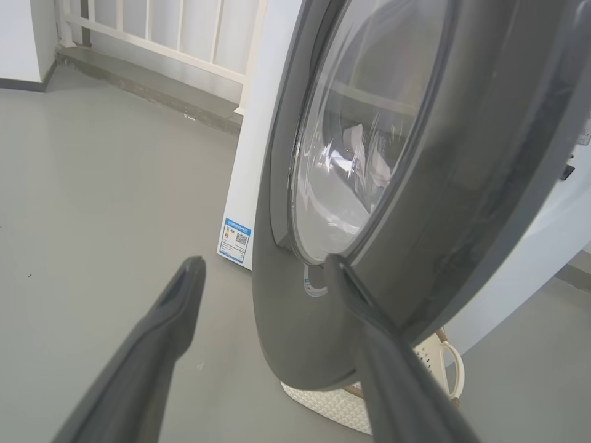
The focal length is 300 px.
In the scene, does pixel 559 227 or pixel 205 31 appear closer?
pixel 559 227

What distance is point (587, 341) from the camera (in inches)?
37.25

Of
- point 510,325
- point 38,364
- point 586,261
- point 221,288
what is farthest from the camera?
point 586,261

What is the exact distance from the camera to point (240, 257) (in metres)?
0.675

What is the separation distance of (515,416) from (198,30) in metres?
1.601

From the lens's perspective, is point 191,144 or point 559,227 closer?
point 559,227

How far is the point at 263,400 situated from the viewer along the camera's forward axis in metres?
0.482

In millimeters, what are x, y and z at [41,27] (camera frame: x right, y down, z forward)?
(-936, -727, 1009)

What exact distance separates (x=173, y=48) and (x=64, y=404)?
1.387 m

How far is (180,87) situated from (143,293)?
1123mm

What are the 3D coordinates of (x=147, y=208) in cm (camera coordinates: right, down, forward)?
(-37.9, -3.4, 73.8)

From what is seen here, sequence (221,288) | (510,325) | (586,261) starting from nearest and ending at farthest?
(221,288) → (510,325) → (586,261)

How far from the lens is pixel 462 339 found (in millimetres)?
581

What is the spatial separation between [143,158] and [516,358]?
3.860 ft

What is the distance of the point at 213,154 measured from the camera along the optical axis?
1083 millimetres

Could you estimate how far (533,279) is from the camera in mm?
489

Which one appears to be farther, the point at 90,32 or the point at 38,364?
the point at 90,32

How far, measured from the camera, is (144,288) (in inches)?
22.07

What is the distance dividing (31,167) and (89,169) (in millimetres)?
137

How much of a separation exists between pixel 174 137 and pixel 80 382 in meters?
0.888

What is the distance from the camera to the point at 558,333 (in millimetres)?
926

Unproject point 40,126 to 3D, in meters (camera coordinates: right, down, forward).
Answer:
(-0.800, -0.303, 0.861)

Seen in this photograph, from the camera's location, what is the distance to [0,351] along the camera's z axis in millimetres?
387
